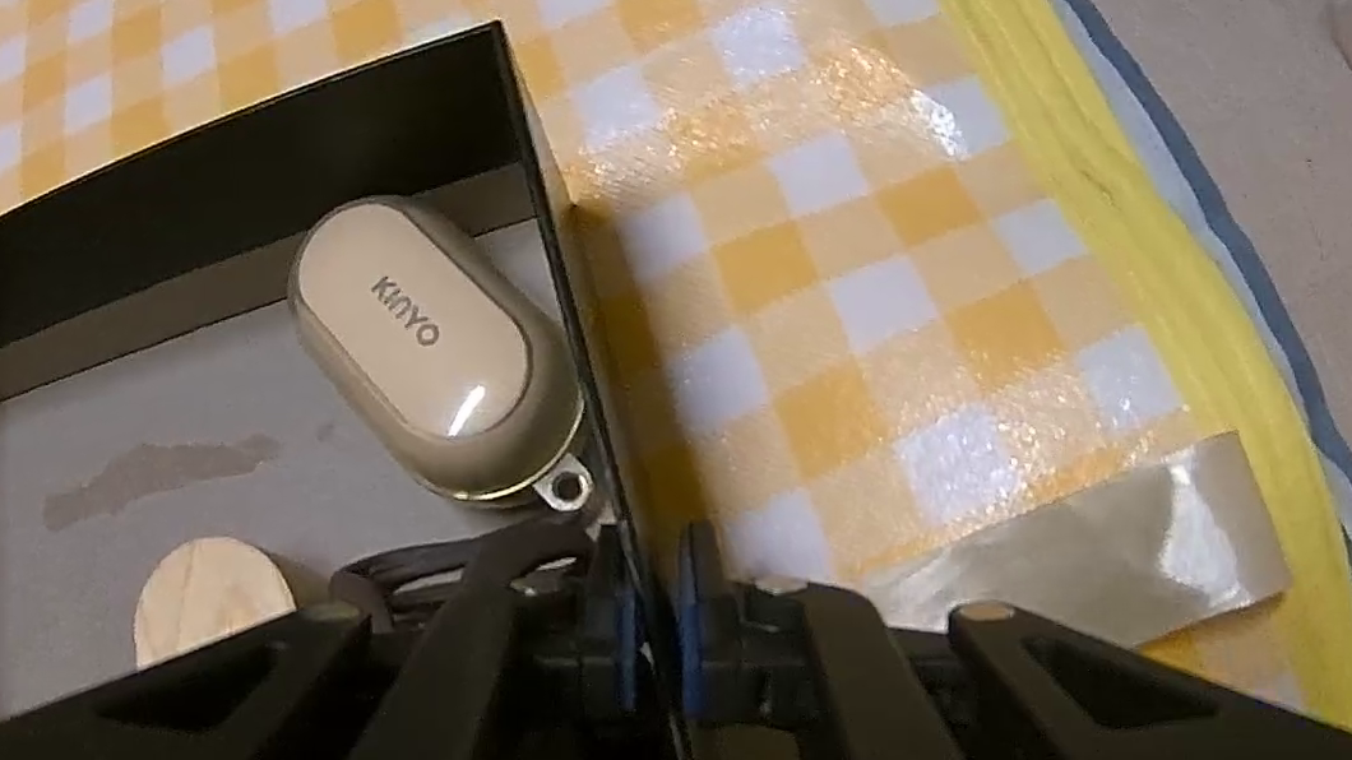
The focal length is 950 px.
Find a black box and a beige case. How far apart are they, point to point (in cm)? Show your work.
Black box: pixel (179, 237), depth: about 19.4 cm
Beige case: pixel (462, 376), depth: about 17.2 cm
Difference across the image: about 7.7 cm
Depth difference = 19.4 - 17.2 = 2.2 cm
Straight-line distance = sqrt(difference across the image^2 + depth difference^2) = sqrt(7.7^2 + 2.2^2) = 8.0 cm
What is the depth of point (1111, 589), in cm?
14.8
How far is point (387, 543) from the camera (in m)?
0.197
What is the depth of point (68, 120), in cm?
25.9
